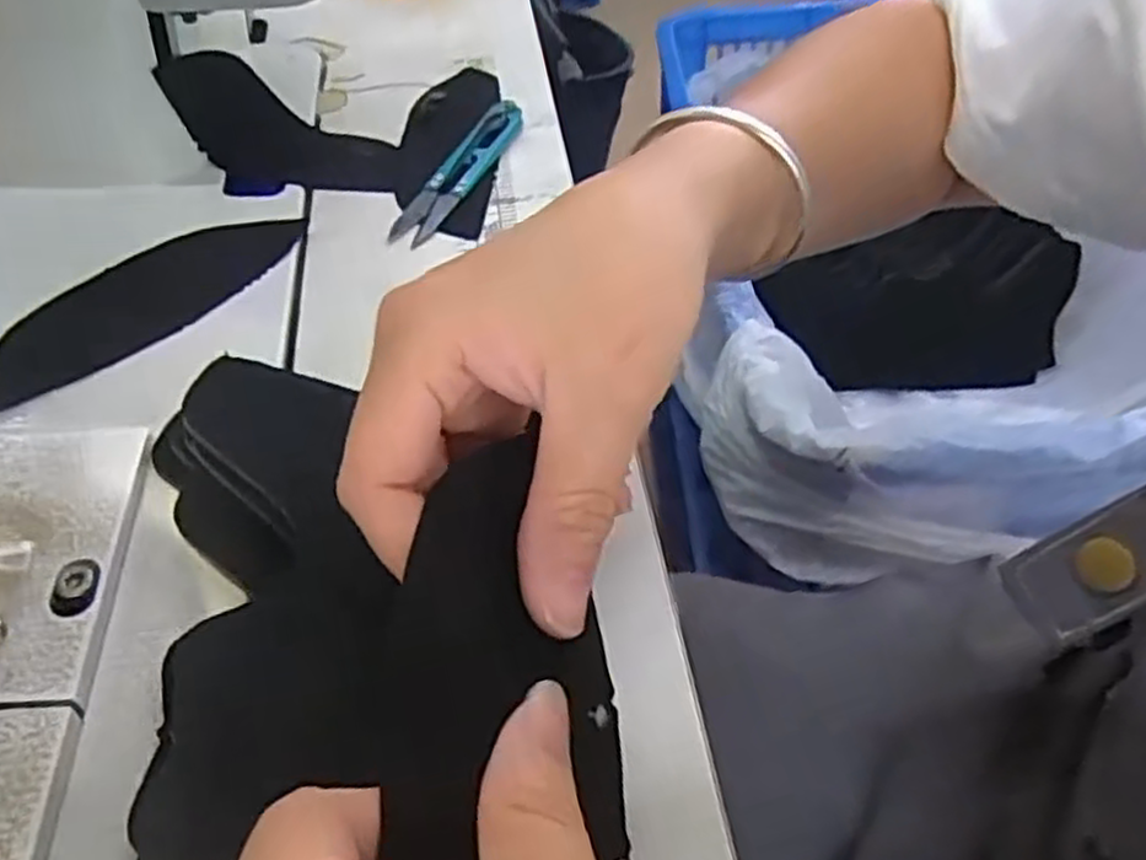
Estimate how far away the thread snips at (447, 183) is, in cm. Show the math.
Opposite edges: (515, 101), (391, 243)
Real span ≈ 8.4 cm
Span in pixels = √((515 − 391)² + (243 − 101)²) = 189 px
Focal length ≈ 890 px
Depth = focal length × real span / span in pixels = 890 × 8.4 / 189 = 39.6 cm
